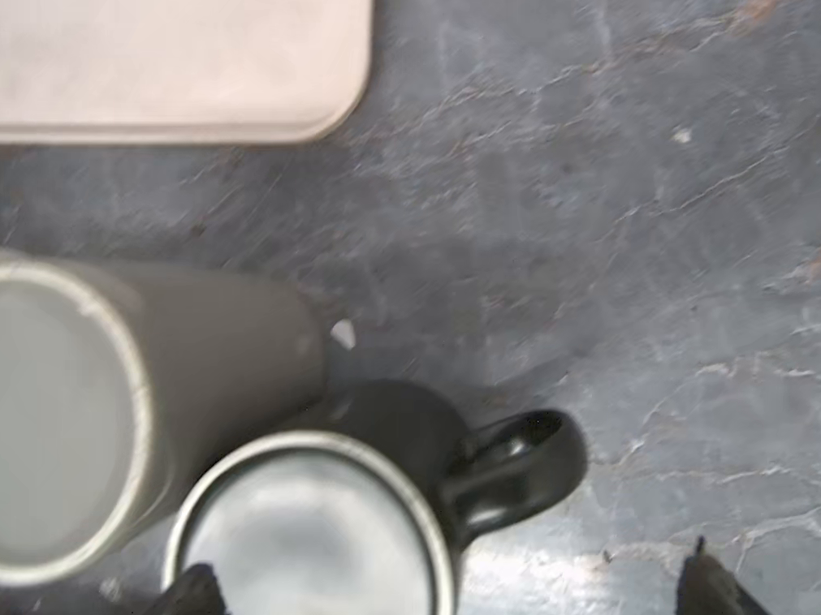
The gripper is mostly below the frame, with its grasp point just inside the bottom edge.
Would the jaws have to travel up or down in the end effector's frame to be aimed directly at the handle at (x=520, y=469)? down
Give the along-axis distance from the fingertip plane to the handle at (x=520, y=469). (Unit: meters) 0.059 meters
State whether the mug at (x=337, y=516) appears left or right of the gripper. left
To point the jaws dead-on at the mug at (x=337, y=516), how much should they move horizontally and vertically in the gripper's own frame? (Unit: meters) left: 0.027 meters and down: 0.028 meters
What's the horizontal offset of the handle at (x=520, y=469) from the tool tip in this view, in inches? right: 0.9 inches
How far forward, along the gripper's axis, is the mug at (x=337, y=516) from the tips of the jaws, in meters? 0.041 meters
